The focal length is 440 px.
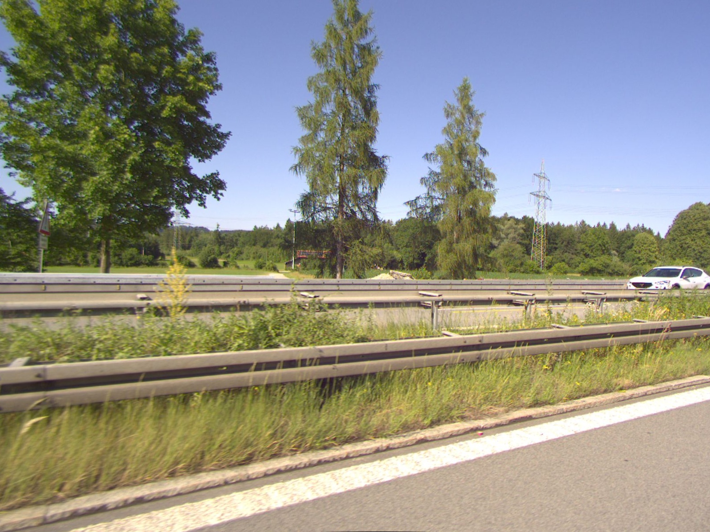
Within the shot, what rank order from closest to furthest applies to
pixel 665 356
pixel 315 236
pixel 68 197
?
pixel 665 356 < pixel 68 197 < pixel 315 236

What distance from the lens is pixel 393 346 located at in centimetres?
441

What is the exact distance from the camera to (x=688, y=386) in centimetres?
554

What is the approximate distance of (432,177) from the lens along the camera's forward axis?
28.1 m

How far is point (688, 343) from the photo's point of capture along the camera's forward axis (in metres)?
7.30

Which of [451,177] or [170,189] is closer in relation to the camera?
[170,189]

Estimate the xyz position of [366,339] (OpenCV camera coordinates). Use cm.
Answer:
(13, 78, 481)

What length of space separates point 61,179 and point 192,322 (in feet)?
46.1

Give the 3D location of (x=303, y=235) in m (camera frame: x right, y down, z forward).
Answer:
(-2.70, -1.54, 23.26)

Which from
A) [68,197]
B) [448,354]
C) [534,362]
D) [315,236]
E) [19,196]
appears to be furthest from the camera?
[315,236]

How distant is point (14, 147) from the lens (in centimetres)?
1567

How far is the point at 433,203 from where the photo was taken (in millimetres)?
27081

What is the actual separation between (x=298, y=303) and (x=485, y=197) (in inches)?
866

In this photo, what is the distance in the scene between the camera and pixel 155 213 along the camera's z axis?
16.7 metres

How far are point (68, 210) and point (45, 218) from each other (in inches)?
84.0

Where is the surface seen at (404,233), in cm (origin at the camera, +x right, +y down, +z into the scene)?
(347, -220, 3053)

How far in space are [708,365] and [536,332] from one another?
3.27 meters

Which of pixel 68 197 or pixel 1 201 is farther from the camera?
pixel 1 201

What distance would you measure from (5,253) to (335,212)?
13942mm

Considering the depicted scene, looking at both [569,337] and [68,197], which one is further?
[68,197]

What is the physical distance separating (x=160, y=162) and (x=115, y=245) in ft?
12.0

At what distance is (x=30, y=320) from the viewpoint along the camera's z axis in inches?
161

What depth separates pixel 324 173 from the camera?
20.6 meters
